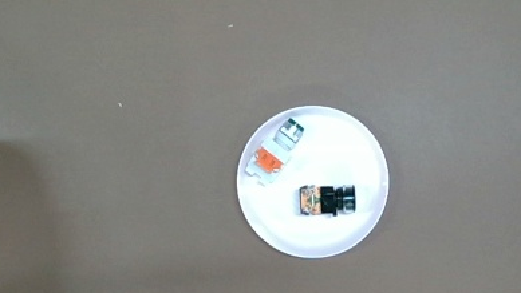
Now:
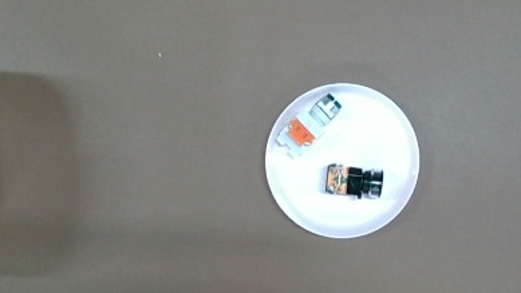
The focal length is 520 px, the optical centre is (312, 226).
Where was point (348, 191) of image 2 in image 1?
[323, 210]
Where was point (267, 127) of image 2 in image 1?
[234, 160]
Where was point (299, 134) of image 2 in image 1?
[266, 162]
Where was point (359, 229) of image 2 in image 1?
[339, 246]
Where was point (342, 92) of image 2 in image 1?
[302, 115]
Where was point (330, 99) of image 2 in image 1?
[291, 124]
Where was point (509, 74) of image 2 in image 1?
[461, 74]
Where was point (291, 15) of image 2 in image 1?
[242, 48]
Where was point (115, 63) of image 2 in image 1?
[78, 119]
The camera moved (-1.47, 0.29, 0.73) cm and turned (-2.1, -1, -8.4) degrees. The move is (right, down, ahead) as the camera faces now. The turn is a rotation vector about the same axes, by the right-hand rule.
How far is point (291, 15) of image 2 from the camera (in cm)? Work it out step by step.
In image 1: (242, 48)
Lens distortion: small
Corrected for the turn = (242, 48) rotated by (2.1, 1, 8.4) degrees = (279, 19)
Disparity in x = 279 - 291 = -12 px
Pixels from centre = 279 - 312 = -33 px
Depth = (focal length * move right - pixels from centre * move ahead) / disparity = (520 * (-1.47) - (-33) * 0.73) / (-12) = (-764.4 - (-24.09)) / (-12) = -740.31 / (-12) = 61.7 cm
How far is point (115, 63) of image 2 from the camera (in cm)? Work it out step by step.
In image 1: (78, 119)
Lens distortion: small
Corrected for the turn = (78, 119) rotated by (2.1, 1, 8.4) degrees = (106, 67)
Disparity in x = 106 - 115 = -9 px, too small to triangulate
Estimated depth ~ 63.1 cm
